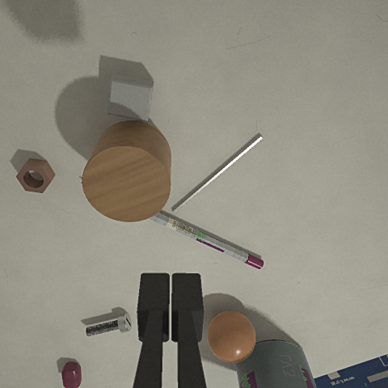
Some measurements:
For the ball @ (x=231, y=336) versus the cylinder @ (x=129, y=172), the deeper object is the ball.
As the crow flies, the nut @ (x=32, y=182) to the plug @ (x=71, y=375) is 20 cm.
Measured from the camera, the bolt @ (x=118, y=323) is 29 cm away.
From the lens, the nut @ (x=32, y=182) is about 22 cm away.
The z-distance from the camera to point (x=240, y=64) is 20 cm.
